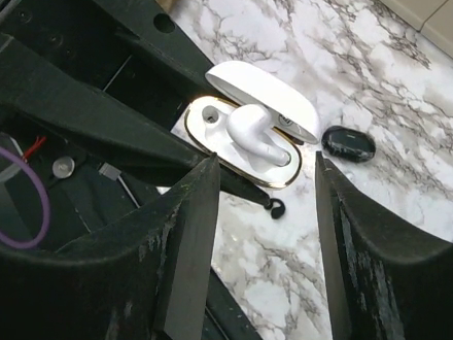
remaining fingertip advance to the small black oval case near <348, 142>?
1: 11 cm
2: 21 cm
Answer: 2
Does reaching the small black oval case near <348, 142> mean moving the hand left or right?
1: right
2: left
Answer: 1
